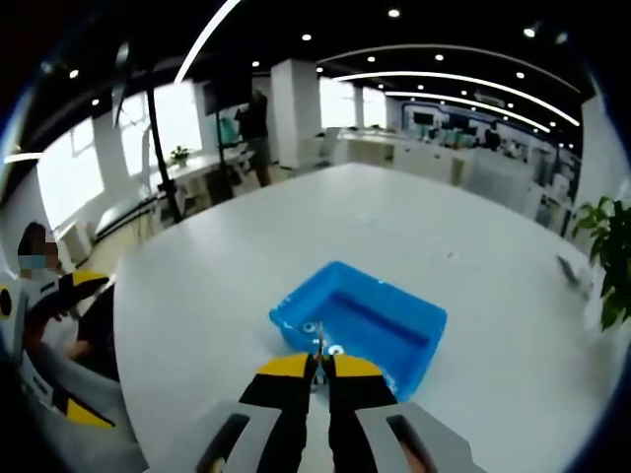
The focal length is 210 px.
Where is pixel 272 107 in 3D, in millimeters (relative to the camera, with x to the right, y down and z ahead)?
(-863, -2717, 3195)

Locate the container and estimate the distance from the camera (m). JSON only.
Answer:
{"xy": [381, 321], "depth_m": 0.259}

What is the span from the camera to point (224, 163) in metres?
1.430

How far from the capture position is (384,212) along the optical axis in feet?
1.744

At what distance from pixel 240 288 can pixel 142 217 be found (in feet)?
11.083

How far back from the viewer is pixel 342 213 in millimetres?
533

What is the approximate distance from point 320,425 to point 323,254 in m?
0.290

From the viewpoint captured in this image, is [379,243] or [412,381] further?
[379,243]

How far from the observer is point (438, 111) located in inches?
135.64

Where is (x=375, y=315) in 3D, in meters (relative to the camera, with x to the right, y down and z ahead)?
(0.077, 0.087, 0.267)

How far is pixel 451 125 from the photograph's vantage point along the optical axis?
11.073 feet

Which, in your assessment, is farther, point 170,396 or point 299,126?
point 299,126

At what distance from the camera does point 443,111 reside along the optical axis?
10.983ft

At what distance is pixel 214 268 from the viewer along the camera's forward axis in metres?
0.375

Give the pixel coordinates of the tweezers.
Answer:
(320, 345)

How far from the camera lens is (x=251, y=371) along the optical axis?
21.1 cm

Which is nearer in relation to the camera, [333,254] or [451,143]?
[333,254]

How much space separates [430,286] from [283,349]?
0.247 m

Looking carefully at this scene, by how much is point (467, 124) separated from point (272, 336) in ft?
17.210
